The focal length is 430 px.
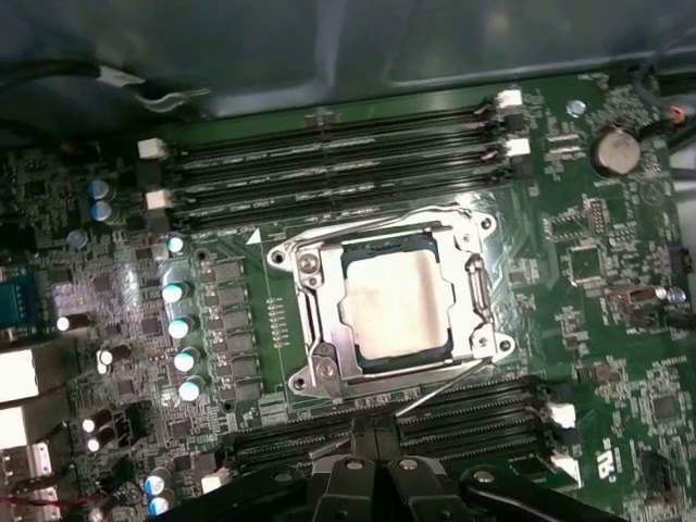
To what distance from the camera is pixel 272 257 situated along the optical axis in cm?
19.1

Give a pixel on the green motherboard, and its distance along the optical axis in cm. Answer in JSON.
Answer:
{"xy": [609, 315], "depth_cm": 20.3}

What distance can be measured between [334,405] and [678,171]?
20.9cm

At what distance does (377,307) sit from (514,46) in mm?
118

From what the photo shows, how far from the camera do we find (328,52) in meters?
0.152

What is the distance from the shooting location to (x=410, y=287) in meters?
0.187

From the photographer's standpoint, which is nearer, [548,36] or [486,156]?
[548,36]

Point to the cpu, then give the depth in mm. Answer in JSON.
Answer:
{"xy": [396, 307], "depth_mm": 186}

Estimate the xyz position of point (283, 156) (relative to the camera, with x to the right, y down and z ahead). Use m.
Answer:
(-0.027, -0.048, 0.187)

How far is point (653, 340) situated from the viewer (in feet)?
0.673

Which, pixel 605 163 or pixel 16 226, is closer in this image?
pixel 16 226

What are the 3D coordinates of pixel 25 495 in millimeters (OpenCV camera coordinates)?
(-125, 89, 166)

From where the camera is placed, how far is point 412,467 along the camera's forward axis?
10.8 centimetres

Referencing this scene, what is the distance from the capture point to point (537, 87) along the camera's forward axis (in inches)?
7.87

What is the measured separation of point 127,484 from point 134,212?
117 millimetres

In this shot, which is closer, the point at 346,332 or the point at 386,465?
the point at 386,465

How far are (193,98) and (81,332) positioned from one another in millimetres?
109

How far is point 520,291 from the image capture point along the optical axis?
0.653 feet

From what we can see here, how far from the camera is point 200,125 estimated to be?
0.611 feet
